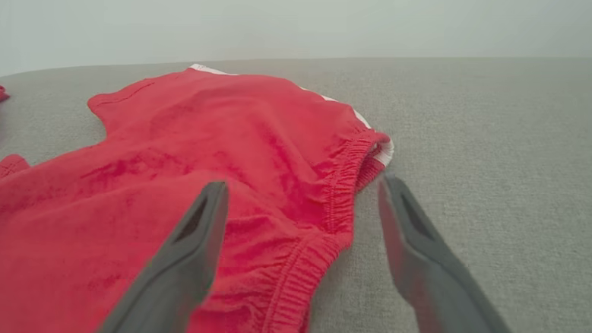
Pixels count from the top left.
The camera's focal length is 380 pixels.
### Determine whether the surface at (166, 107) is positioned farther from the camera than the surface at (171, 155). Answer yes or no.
Yes

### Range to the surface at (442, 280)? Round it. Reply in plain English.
It's about 7 cm away.

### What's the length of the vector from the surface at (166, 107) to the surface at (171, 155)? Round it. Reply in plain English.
~6 cm

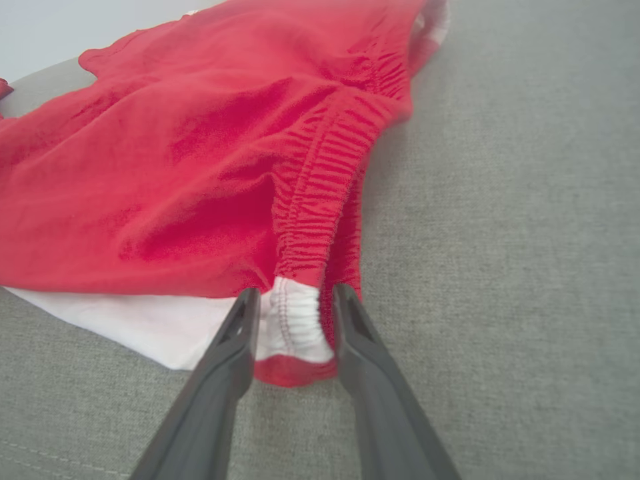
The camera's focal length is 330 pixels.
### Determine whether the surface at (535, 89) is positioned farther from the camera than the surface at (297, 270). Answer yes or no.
Yes

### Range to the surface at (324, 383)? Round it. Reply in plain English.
It's about 10 cm away.

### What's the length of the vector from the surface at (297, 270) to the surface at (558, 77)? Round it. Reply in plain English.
~16 cm

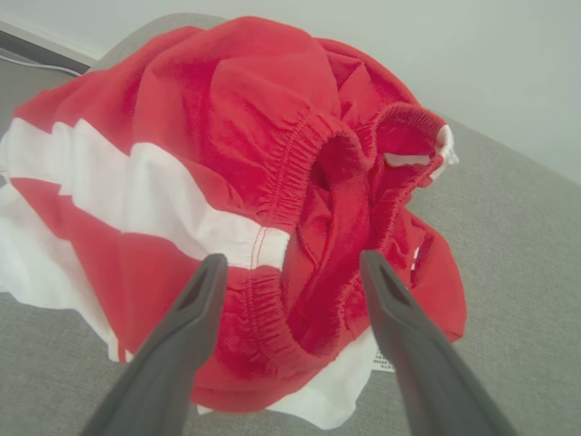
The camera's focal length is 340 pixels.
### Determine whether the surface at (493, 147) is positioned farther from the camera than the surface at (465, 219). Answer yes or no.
Yes

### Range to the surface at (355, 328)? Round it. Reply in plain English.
It's about 17 cm away.

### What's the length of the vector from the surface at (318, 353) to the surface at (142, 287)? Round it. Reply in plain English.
~7 cm

